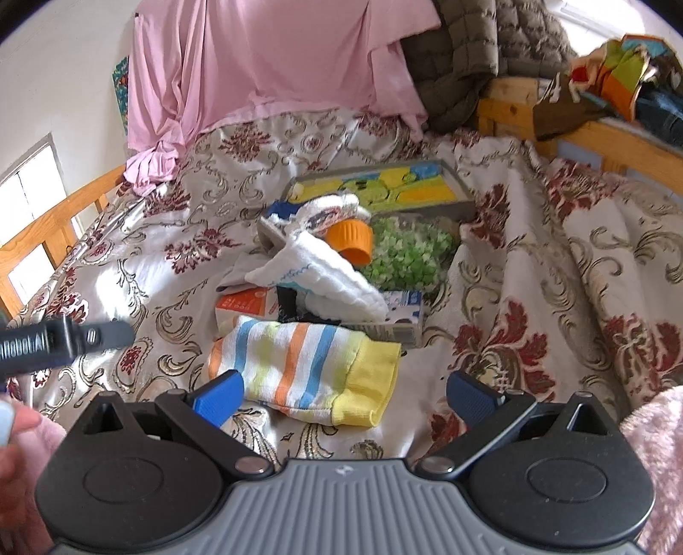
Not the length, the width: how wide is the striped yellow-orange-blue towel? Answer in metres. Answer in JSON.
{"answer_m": 0.085}
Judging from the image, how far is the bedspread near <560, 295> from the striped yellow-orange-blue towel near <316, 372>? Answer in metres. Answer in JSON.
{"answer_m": 0.270}
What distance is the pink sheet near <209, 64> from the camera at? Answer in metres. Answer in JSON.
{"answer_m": 0.881}
